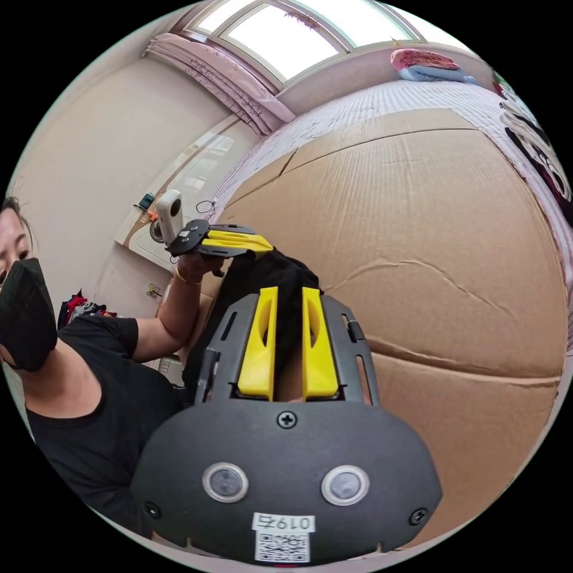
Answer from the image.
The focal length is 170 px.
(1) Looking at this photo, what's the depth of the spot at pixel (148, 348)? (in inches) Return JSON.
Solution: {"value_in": 12.6}
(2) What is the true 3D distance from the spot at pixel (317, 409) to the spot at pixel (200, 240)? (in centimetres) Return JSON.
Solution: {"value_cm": 26.9}
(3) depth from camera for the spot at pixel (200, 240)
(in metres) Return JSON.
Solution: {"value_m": 0.237}
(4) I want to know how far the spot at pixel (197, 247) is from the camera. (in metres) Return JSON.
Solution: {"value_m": 0.233}
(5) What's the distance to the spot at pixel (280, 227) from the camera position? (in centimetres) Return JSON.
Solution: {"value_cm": 36.0}
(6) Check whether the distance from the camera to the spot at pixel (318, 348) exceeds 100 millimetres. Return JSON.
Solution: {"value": false}
